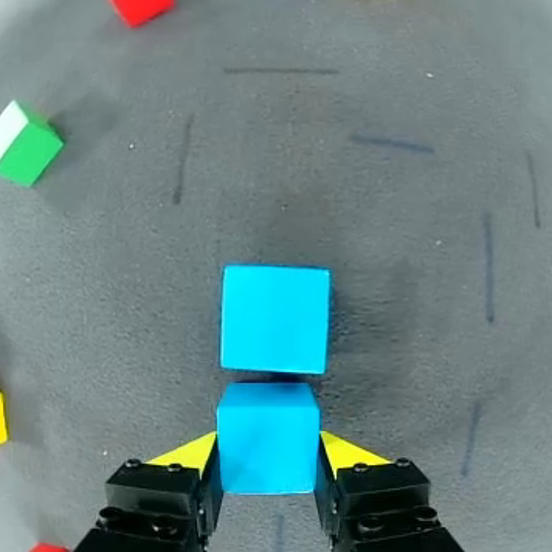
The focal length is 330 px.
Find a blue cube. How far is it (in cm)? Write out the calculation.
Pixel: (267, 431)
Edges: (217, 438), (320, 438)
Span in the image = 320 − 217 = 103 px
Physical span ≈ 2.9 cm
Depth = focal length × physical span / span in the image = 330 × 2.9 / 103 = 9.3 cm
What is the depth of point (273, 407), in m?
0.088
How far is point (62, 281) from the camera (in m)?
0.124
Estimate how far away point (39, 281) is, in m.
0.125
